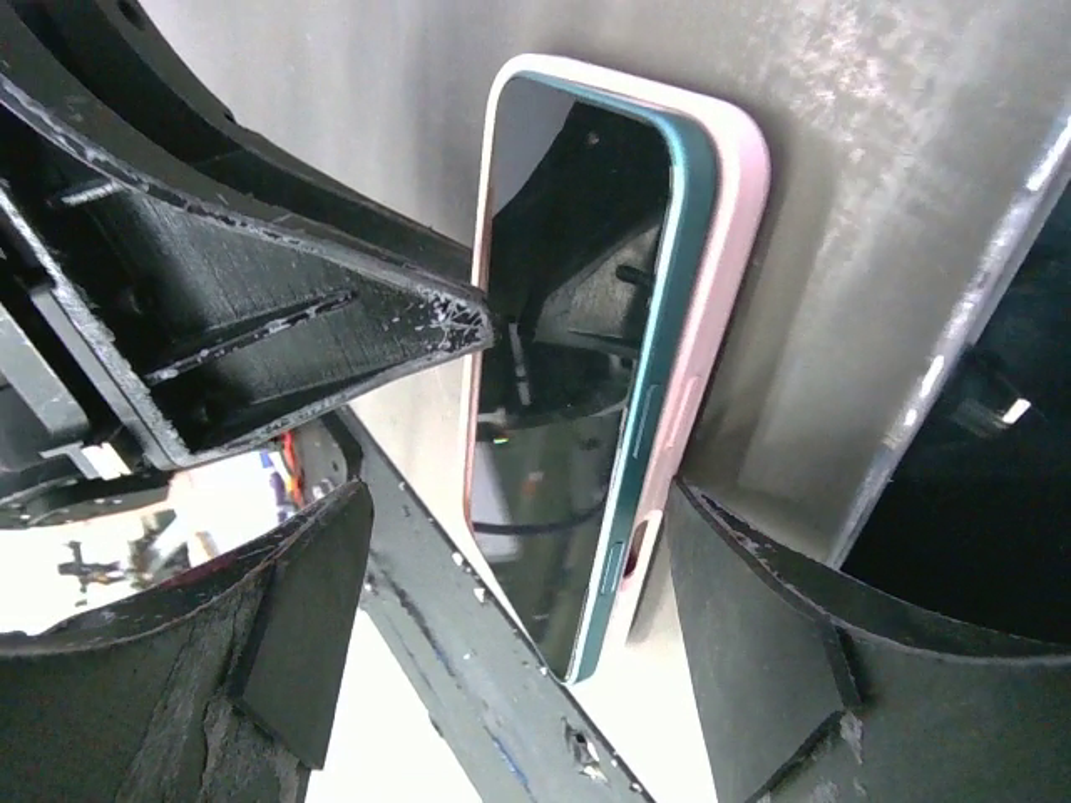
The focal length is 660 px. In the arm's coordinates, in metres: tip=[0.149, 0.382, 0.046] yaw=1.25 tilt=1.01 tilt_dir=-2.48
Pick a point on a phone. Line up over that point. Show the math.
Phone: at (599, 176)
Where the gripper would land: (577, 474)
Error right in the image ≈ 0.008 m
Error up in the image ≈ 0.069 m
Image right, in the arm's axes = (cos(yaw), sin(yaw)) = (cos(1.25), sin(1.25)) = (0.315, 0.949)
Image up, in the arm's axes = (-sin(yaw), cos(yaw)) = (-0.949, 0.315)
Move = error right × image right + error up × image up = 0.008 × (0.315, 0.949) + 0.069 × (-0.949, 0.315) = (-0.063, 0.029) m
Goal = tip + move = (0.149, 0.382) + (-0.063, 0.029) = (0.086, 0.411) m
Length of the move = √((-0.063)² + 0.029²) = 0.069 m
Lined up before moving (within 0.02 m)? 0.069 ≥ 0.02, so no
